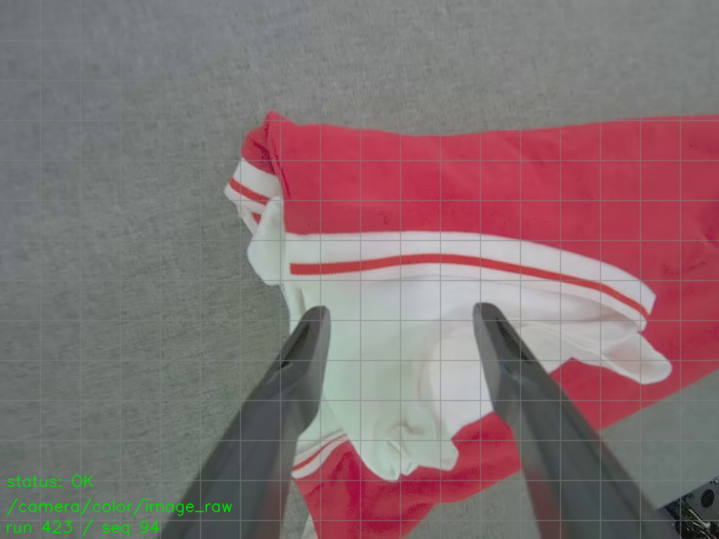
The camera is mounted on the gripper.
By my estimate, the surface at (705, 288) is 175 mm from the camera.
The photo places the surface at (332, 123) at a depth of 163 mm.
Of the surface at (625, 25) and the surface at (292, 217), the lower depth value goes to the surface at (292, 217).
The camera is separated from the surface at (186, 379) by 159 mm.
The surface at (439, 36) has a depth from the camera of 166 mm.
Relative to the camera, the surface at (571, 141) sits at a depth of 163 mm.
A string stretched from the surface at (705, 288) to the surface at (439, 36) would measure 192 mm.
